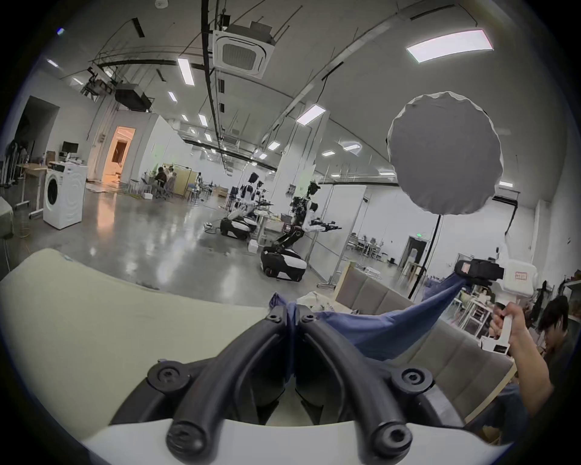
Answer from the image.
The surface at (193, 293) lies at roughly 1.46 m from the camera.
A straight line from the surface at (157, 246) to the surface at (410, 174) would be 3.06 m long.
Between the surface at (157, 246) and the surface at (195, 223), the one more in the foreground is the surface at (157, 246).
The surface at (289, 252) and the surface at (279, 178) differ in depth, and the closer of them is the surface at (289, 252).
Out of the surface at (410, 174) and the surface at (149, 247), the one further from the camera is the surface at (149, 247).
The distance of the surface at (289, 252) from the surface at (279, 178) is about 3.82 m.
